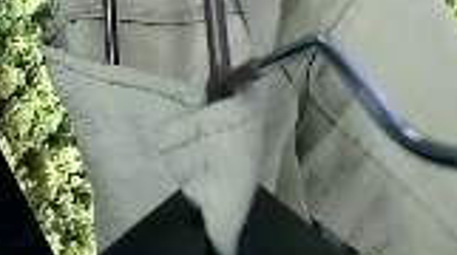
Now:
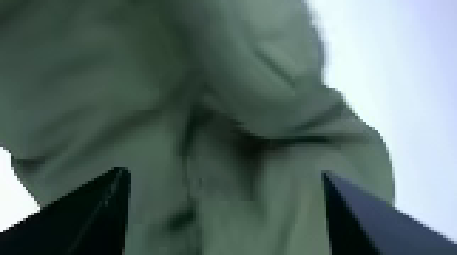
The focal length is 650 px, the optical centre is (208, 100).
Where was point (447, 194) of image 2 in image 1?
out of view
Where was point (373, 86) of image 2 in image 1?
out of view
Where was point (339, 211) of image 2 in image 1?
on the gripper
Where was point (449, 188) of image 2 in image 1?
out of view
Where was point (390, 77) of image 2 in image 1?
out of view
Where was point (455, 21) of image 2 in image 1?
out of view
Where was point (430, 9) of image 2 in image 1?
out of view
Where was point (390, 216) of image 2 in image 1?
on the gripper
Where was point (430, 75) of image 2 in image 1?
out of view
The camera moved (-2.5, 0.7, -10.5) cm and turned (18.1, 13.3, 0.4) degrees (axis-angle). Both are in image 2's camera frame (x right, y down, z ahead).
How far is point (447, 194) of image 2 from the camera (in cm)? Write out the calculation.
In image 1: out of view, so can't triangulate
Depth by eye ≈ 53.5 cm
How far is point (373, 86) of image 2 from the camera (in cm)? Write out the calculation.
In image 1: out of view, so can't triangulate
Depth by eye ≈ 53.9 cm
